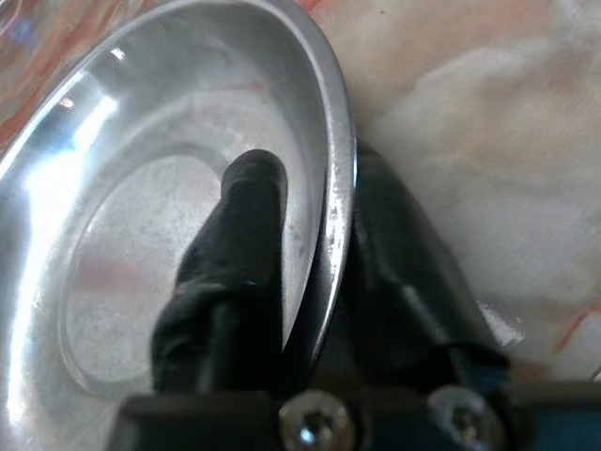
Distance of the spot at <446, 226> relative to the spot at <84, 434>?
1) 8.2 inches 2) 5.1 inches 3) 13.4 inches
2
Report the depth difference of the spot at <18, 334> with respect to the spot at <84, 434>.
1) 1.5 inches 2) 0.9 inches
1
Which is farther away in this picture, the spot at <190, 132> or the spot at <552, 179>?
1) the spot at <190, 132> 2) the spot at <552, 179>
1
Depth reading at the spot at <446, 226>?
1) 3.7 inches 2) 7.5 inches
1
